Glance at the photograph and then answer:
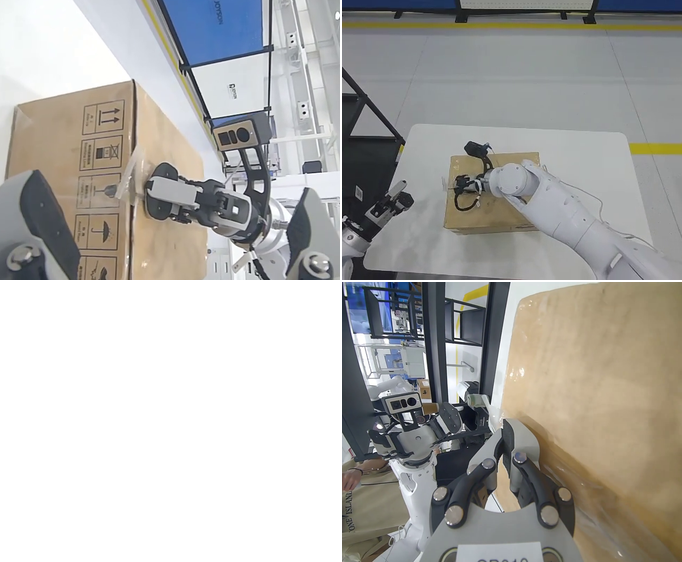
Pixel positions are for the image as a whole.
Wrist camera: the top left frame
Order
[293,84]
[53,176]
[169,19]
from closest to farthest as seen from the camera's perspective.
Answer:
[53,176], [169,19], [293,84]

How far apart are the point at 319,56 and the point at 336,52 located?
1.265 feet

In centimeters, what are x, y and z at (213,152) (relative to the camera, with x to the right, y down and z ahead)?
(87.2, 25.0, 515.9)

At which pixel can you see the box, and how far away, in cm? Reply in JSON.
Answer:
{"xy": [94, 217], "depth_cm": 24.2}

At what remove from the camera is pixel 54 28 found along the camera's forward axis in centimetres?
41.3

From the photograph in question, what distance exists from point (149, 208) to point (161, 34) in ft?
9.610

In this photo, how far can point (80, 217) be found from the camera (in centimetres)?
24.7

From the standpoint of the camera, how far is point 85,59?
1.566ft

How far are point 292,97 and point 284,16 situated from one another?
168.0 cm

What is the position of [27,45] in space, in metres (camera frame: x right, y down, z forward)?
(-0.188, -0.124, 0.357)

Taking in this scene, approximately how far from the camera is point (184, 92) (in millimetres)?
3580

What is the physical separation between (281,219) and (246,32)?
3.048m

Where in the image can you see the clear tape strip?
[132,178]

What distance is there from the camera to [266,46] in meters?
3.122

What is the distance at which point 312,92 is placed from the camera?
5.832 m

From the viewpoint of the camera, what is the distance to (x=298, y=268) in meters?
0.075

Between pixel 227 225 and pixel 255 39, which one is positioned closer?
pixel 227 225

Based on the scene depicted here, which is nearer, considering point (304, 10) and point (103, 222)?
point (103, 222)

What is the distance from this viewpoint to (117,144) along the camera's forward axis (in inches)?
10.45
